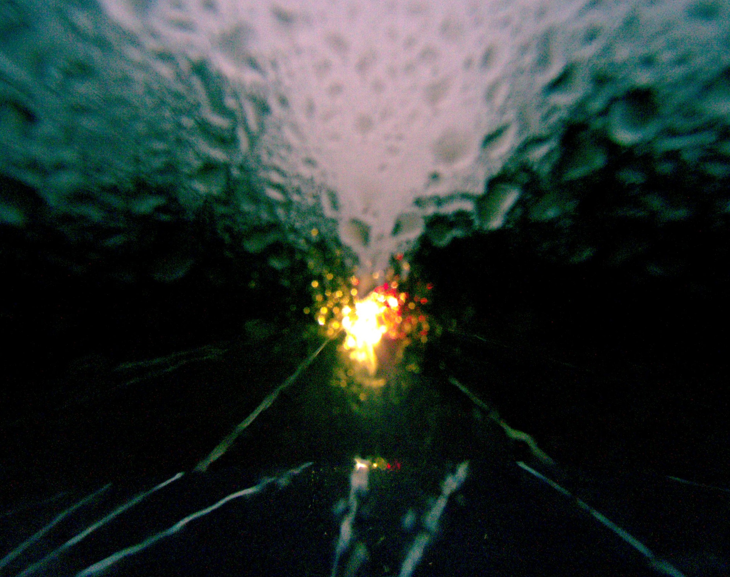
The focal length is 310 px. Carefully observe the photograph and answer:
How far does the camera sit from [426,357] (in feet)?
30.5

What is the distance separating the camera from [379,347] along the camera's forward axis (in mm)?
11596

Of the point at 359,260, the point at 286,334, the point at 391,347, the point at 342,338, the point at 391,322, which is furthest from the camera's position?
the point at 359,260

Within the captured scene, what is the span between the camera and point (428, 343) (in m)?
12.5

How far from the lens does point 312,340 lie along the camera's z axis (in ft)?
49.2

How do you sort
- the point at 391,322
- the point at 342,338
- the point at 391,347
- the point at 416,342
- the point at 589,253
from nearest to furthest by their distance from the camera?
the point at 391,347, the point at 416,342, the point at 342,338, the point at 589,253, the point at 391,322

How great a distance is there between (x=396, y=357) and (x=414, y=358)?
518mm

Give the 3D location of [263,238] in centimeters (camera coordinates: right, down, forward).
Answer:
(-833, -405, 2533)

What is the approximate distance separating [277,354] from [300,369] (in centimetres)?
378

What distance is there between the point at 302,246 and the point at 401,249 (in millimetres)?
32927

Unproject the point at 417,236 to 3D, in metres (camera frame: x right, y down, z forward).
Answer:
(12.14, -11.81, 71.18)

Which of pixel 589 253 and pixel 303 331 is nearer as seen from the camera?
pixel 303 331

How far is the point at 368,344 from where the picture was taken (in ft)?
40.6

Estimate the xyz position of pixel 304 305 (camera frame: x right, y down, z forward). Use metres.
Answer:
(-8.12, 2.28, 41.14)

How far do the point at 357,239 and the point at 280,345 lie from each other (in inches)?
2678

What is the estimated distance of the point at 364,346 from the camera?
38.4ft

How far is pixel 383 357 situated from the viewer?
9328 mm

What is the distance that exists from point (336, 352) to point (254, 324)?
1468 centimetres

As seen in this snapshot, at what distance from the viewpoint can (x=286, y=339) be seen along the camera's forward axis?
16506 mm

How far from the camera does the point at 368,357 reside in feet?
30.5

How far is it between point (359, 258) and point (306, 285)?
112ft

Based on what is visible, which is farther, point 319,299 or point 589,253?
point 319,299

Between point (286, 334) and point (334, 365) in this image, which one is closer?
point (334, 365)
